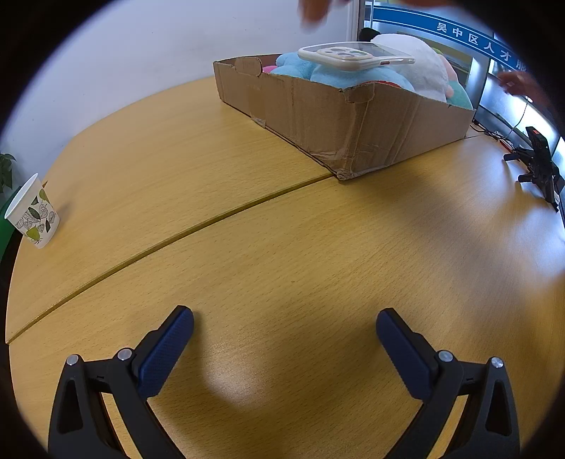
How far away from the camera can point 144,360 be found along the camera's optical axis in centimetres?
6.2

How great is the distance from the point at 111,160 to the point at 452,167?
1.500 ft

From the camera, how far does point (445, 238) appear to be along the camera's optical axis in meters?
0.142

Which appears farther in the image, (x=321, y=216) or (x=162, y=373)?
(x=321, y=216)

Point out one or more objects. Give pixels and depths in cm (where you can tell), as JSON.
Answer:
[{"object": "small black tripod mount", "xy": [536, 162]}, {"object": "pale case", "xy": [353, 57]}, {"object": "white plush toy", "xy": [420, 67]}, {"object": "wooden bench", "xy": [282, 247], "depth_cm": 13.6}, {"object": "blue plush toy", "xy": [338, 72]}, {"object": "cardboard box", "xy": [353, 123], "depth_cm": 13.6}]

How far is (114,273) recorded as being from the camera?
0.119 m

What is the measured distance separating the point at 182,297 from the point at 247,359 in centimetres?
5.2

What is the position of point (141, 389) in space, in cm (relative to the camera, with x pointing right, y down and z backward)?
(-5.1, 5.2, -5.2)

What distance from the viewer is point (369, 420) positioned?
77 millimetres

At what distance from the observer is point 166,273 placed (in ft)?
0.403

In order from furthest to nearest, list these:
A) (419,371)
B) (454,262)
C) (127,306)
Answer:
(454,262), (127,306), (419,371)

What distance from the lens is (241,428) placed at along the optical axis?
0.075m

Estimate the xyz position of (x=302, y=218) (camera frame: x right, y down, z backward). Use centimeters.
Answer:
(1.3, -1.8, -15.0)

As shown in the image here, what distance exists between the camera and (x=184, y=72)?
57.8cm

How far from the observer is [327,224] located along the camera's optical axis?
14.8 cm

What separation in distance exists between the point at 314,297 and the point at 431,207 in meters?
0.141

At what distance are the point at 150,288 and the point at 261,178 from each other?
4.69 inches

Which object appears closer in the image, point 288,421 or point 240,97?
point 288,421
